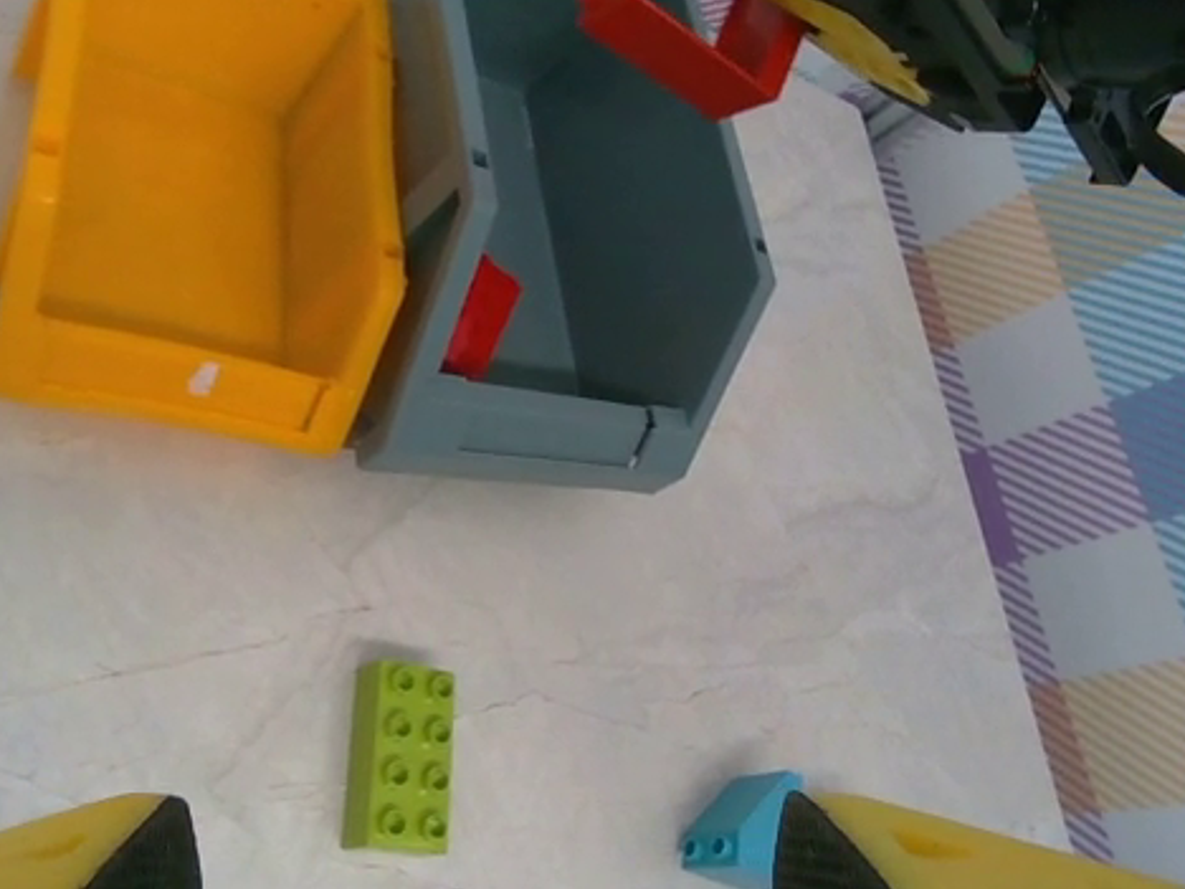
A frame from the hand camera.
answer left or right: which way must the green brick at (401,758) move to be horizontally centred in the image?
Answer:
right
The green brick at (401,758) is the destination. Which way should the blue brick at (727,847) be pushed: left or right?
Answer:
left
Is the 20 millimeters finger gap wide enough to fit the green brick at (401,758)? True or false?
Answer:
False
